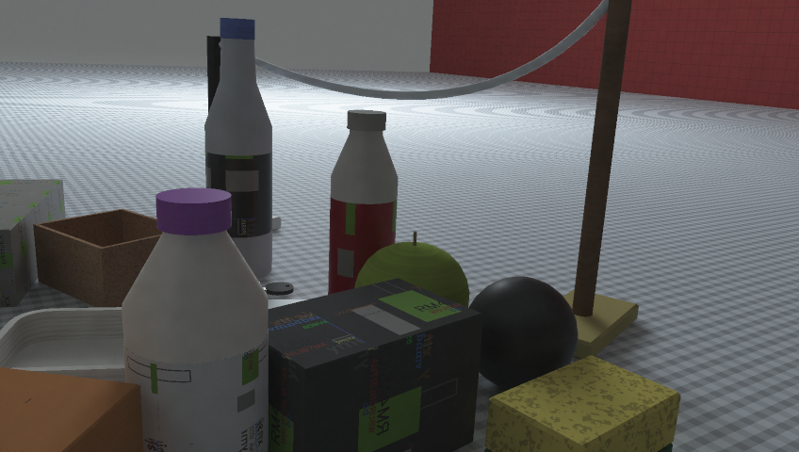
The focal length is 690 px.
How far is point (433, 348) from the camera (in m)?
0.351
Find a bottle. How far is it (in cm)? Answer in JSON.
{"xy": [198, 332], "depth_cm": 27.0}
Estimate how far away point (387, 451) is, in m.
0.345
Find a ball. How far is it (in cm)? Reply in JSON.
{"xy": [524, 330], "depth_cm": 41.7}
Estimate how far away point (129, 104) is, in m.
2.100
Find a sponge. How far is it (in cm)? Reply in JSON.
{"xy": [583, 412], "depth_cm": 35.5}
